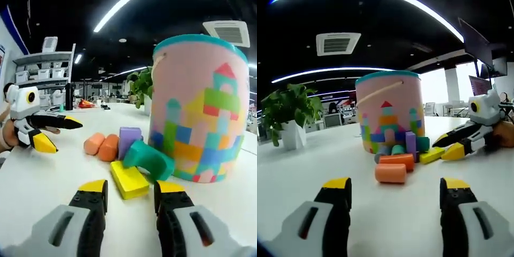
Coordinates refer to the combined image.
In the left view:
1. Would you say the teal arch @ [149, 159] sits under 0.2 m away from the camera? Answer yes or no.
yes
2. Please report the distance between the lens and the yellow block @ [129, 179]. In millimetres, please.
119 mm
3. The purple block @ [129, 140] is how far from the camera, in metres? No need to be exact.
0.16 m
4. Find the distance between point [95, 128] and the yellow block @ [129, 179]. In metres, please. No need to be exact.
0.28 m
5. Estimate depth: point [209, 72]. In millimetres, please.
92 mm
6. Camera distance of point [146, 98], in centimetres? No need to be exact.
63 cm
